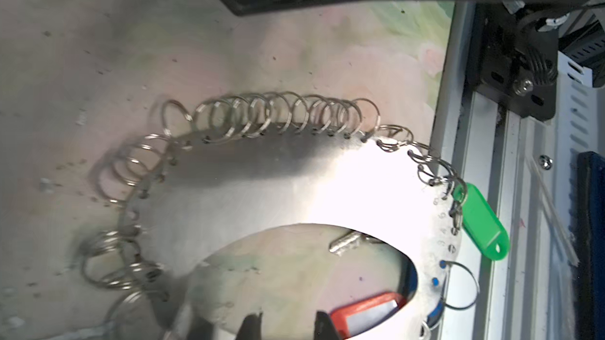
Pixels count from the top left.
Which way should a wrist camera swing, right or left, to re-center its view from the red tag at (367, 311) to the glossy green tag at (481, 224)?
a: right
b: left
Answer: a
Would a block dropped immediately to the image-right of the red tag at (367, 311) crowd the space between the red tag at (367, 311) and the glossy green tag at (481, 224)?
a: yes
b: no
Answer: a
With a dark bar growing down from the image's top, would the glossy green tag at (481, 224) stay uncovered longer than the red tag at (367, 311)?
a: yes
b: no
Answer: b
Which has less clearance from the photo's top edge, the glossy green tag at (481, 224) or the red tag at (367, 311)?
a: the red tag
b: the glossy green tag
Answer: b
